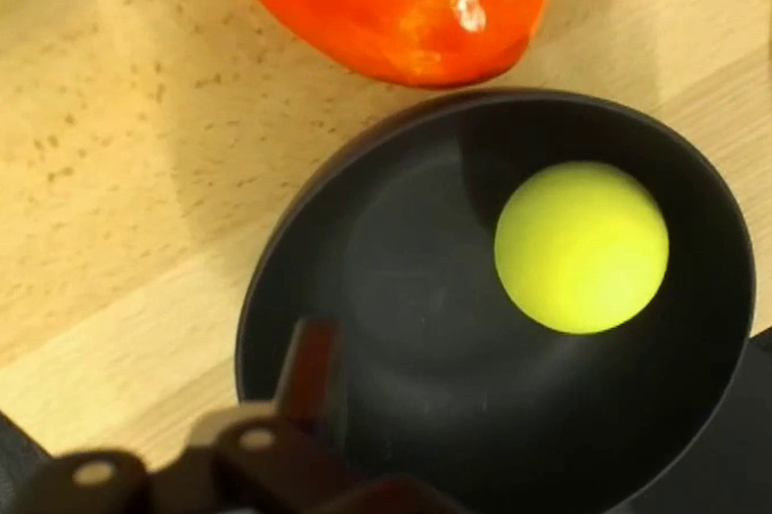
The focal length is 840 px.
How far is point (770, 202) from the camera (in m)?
0.341
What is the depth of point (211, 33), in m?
0.270
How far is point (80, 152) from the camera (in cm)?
28.0
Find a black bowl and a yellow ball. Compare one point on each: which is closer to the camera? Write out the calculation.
Black bowl: pixel (538, 417), depth ≈ 34.2 cm
Yellow ball: pixel (578, 229), depth ≈ 26.5 cm
Depths: 26.5 < 34.2
Closer to the camera: yellow ball
